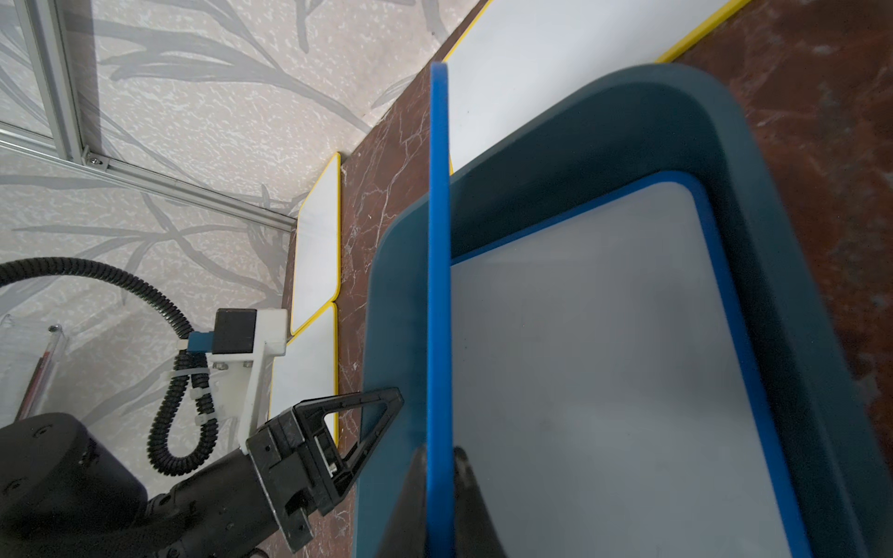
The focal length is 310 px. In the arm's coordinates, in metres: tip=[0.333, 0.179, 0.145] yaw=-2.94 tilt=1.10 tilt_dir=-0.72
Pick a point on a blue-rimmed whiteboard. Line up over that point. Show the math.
Blue-rimmed whiteboard: at (615, 431)
Spot straight below the gripper: (610, 432)
Offset right in the image: about 0.003 m
Offset up in the image: about 0.000 m
Image right, in the arm's axes = (cos(yaw), sin(yaw)) = (cos(-2.94), sin(-2.94)) = (-0.980, -0.200)
Image up, in the arm's axes = (-sin(yaw), cos(yaw)) = (0.200, -0.980)
Move = offset right * image right + offset up * image up = 0.003 * (-0.980, -0.200) + 0.000 * (0.200, -0.980) = (-0.003, -0.001) m
Target = tip + move = (0.333, 0.179) + (-0.003, -0.001) = (0.330, 0.178) m
Distance to move = sqrt((-0.003)^2 + (-0.001)^2) = 0.003 m
Lined up before the move (within 0.02 m)? 0.003 < 0.02, so yes
